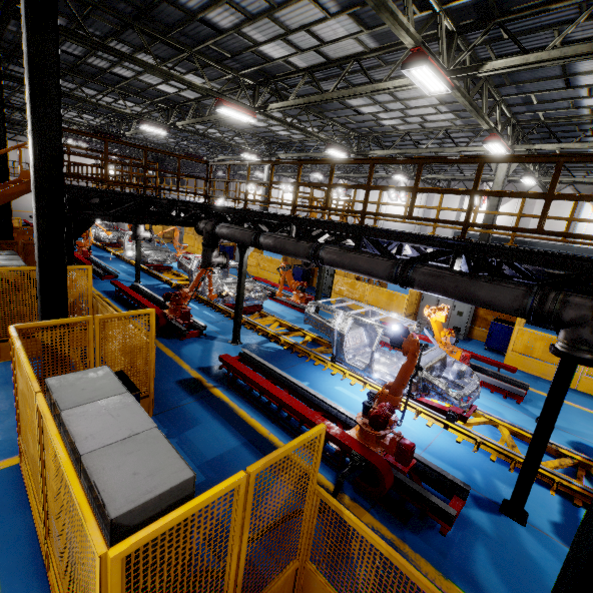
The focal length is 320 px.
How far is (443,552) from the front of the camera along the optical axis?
4530 millimetres

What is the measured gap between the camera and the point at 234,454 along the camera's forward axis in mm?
5731

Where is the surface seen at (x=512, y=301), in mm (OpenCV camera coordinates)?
(3027, 61, 4542)

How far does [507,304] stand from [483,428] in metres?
4.46

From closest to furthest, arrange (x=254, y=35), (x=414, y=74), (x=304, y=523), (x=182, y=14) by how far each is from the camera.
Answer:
(x=304, y=523) → (x=414, y=74) → (x=182, y=14) → (x=254, y=35)

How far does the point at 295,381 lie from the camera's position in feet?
25.4

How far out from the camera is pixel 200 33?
9609 mm

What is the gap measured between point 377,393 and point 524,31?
9166mm

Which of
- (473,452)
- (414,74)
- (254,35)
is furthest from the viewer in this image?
(254,35)

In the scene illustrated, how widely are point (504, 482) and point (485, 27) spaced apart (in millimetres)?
9791

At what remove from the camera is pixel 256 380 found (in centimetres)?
710

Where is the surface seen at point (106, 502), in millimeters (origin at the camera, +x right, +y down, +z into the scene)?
(-1289, 1395, 2180)

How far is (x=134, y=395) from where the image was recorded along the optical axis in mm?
5035

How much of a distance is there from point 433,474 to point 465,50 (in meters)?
10.2

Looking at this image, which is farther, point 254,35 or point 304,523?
point 254,35

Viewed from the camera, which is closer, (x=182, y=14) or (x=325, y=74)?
(x=182, y=14)

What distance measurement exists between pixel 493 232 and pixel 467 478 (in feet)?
19.6

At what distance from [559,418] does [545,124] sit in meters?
11.2

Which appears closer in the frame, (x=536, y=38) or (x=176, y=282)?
(x=536, y=38)

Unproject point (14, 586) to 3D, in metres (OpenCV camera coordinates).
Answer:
(-3.03, 3.12, 3.46)

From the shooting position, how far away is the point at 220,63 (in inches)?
449

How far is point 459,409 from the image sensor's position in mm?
7499

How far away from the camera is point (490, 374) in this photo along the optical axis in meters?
9.95
